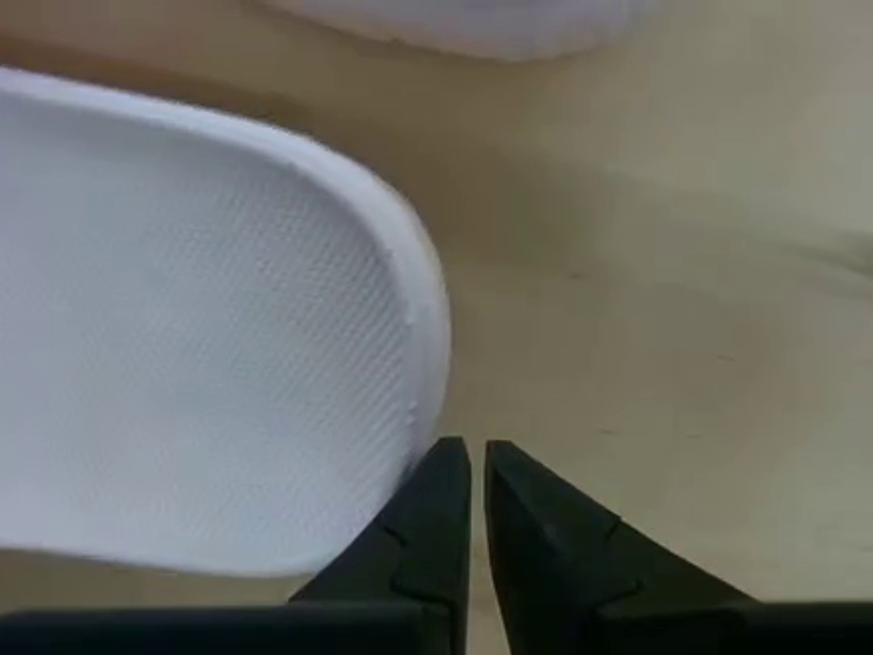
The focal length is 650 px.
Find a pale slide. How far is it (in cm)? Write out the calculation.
Position in the image: (94, 341)
Edge pixels: (86, 557), (131, 95)
Size in the image = √((131 − 86)² + (557 − 95)²) = 464 px
Actual size ≈ 9.4 cm
Depth = focal length × actual size ÷ size in the image = 650 × 9.4 ÷ 464 = 13.2 cm
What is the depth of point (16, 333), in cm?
12.8
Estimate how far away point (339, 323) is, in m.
0.12
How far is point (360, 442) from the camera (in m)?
0.13
